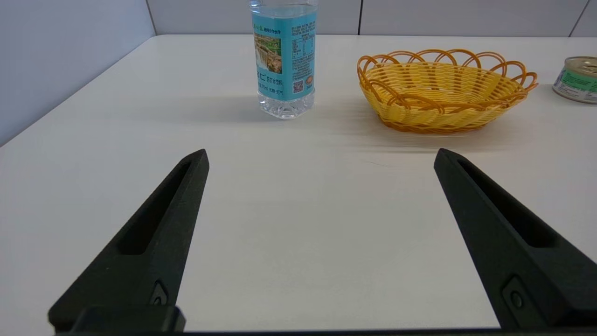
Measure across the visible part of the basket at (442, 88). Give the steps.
Actual size ≈ 16.3 cm
Opposite edges: (362, 91), (530, 91)
Size in the image = 530 − 362 = 168 px
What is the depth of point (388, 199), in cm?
24.8
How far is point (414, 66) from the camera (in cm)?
36.1
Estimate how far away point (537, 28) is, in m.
0.578
